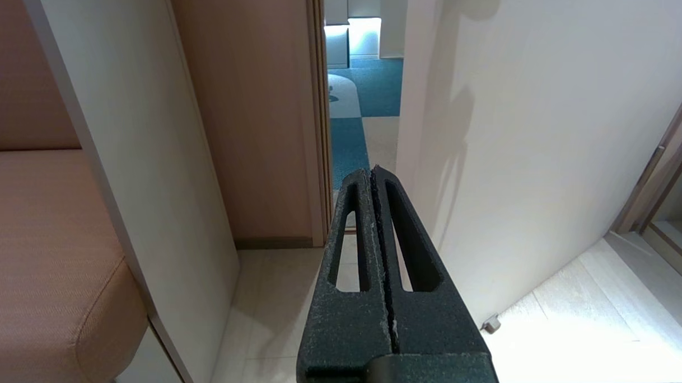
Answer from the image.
camera-to-small doorstop at (491, 325) distance:
94.6 centimetres.
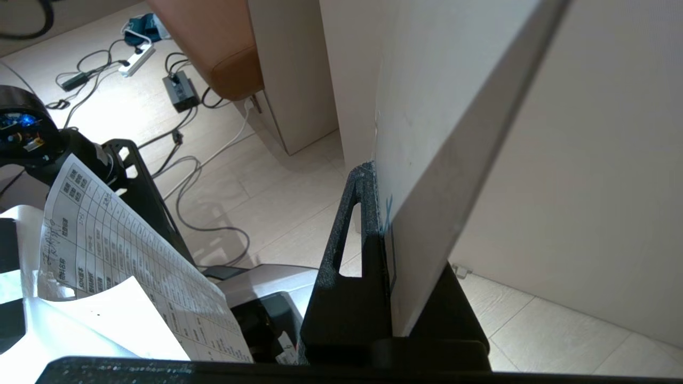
camera-to-power strip at (136, 59) distance:
173.7 centimetres.
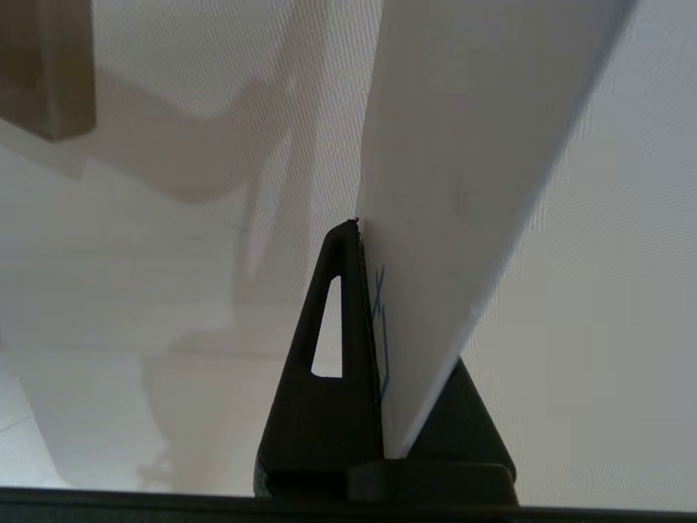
camera-to-pixel (141, 265) distance:
24.8 centimetres.
